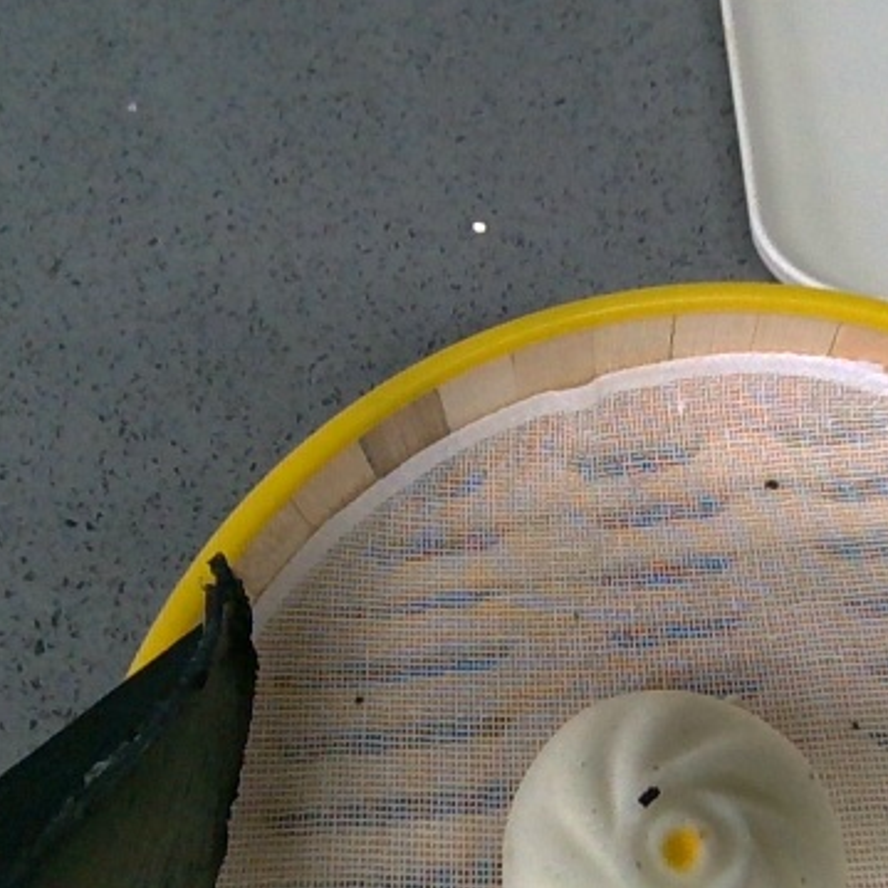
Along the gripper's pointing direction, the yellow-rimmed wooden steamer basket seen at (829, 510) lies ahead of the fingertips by 11 centimetres.
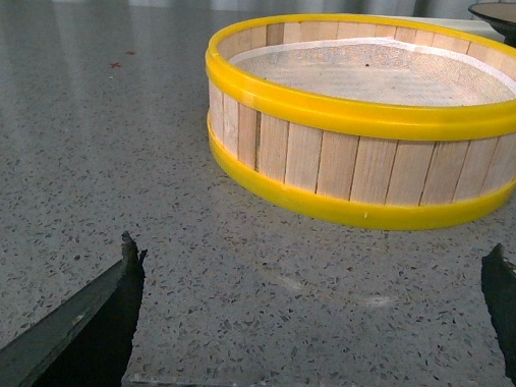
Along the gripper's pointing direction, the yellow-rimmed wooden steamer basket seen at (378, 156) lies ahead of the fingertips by 10 centimetres.
